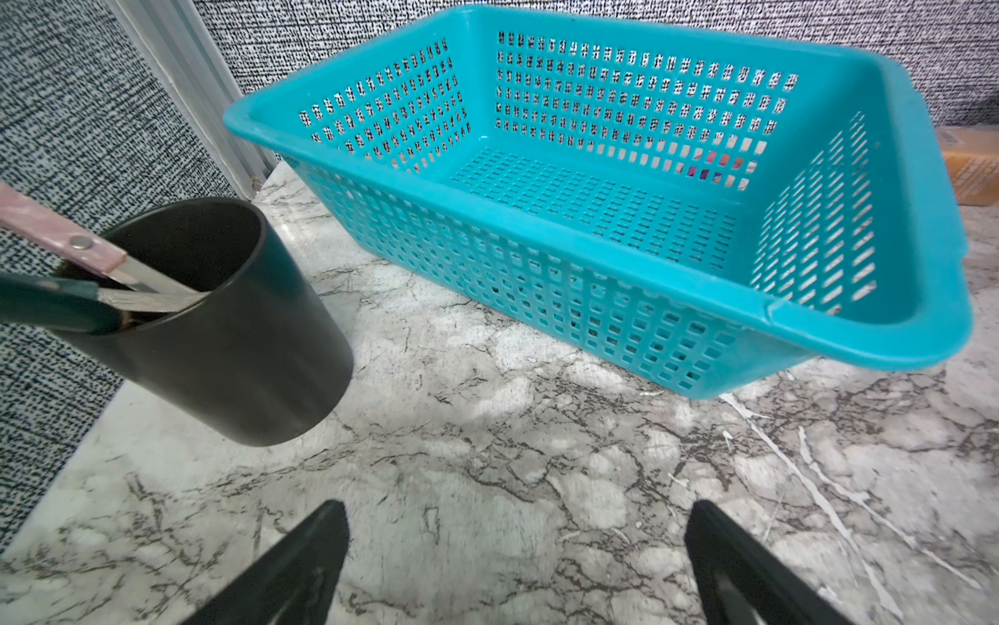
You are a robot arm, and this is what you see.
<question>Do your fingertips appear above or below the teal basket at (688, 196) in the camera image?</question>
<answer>below</answer>
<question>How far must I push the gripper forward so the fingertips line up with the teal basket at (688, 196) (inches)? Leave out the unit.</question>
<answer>10.3</answer>
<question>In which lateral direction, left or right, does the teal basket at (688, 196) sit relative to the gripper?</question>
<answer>right</answer>
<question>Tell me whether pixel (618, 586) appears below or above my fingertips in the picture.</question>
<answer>below</answer>
